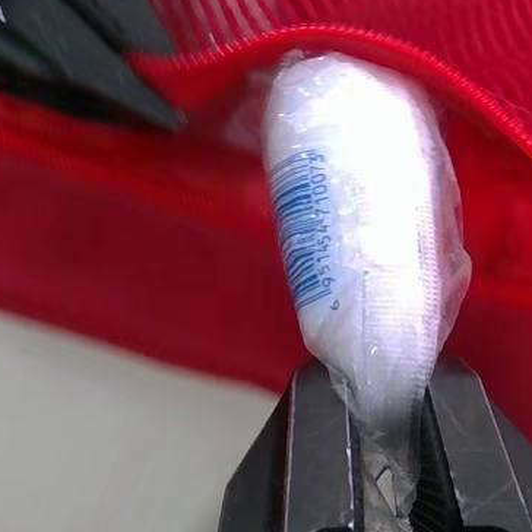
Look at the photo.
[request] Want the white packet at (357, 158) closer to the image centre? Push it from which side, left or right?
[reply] Right.
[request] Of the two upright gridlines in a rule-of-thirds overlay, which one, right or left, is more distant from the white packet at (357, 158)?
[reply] Left.
